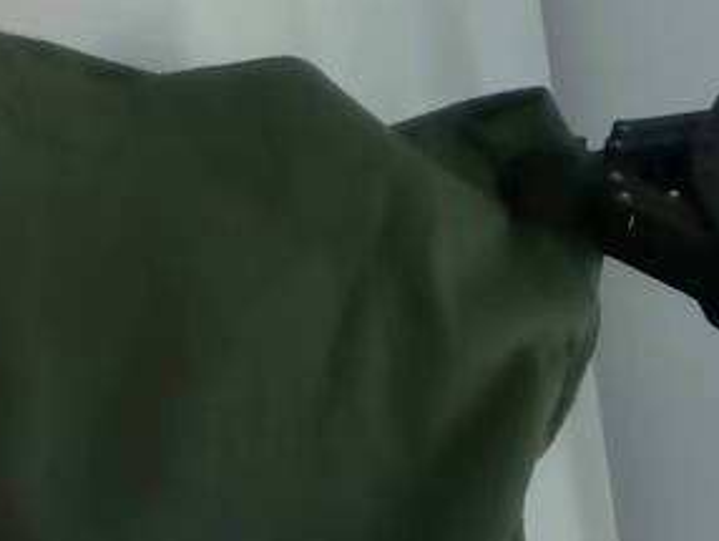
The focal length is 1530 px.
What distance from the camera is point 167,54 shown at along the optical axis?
39.8cm

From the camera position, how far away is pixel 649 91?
2.860ft

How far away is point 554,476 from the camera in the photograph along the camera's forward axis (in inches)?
28.68

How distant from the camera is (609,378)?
34.35 inches

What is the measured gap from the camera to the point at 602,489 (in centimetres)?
82.1

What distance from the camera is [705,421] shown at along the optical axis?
0.855 metres

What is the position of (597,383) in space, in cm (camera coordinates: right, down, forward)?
(13.4, 6.4, 87.0)

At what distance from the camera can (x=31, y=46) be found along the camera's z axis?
1.073ft

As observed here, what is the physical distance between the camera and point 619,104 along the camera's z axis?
877mm

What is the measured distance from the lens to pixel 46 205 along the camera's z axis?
31.5 centimetres
